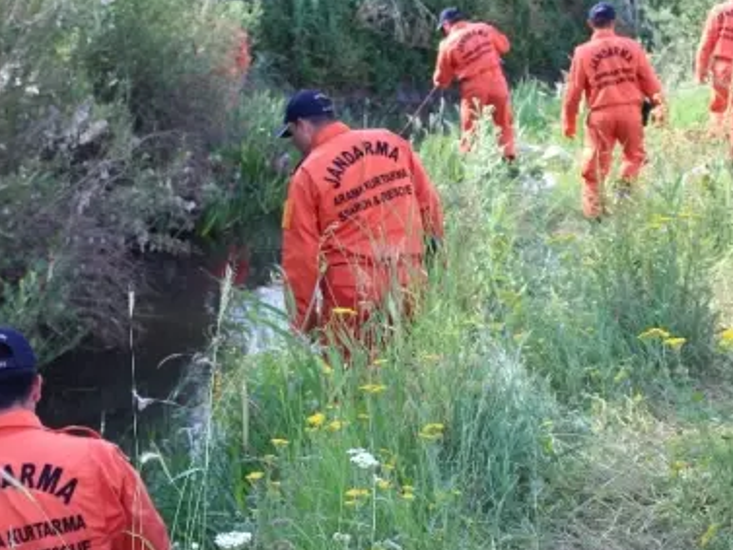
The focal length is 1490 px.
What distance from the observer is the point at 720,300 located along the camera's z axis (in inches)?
291

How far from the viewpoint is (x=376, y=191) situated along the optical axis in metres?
6.64

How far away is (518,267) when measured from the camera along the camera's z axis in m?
7.33

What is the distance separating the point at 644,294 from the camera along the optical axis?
6722 mm

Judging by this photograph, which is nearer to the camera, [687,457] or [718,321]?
[687,457]

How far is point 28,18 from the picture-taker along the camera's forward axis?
963cm

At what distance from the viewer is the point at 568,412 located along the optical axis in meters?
5.74

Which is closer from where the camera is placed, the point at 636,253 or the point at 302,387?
the point at 302,387

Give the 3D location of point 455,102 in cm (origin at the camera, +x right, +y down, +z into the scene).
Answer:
(130, -251, 2157)

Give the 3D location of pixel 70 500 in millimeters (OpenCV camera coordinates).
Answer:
(-803, 613, 4059)

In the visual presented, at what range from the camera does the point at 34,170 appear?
9.62 m

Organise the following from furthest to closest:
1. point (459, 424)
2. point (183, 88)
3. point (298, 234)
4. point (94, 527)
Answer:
1. point (183, 88)
2. point (298, 234)
3. point (459, 424)
4. point (94, 527)

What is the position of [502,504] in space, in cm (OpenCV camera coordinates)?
(45, 75, 487)

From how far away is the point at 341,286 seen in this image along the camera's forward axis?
6.69 meters

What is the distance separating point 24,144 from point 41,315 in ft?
4.06

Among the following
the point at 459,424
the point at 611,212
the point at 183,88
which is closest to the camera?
the point at 459,424

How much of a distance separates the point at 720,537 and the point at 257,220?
10.8 meters

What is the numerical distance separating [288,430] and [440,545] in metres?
1.44

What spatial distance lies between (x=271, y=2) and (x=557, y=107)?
528 centimetres

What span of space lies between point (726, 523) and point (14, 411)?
2207 mm

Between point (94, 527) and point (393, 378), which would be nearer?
point (94, 527)

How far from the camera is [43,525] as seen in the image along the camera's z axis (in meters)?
4.04

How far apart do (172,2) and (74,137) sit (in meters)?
3.38
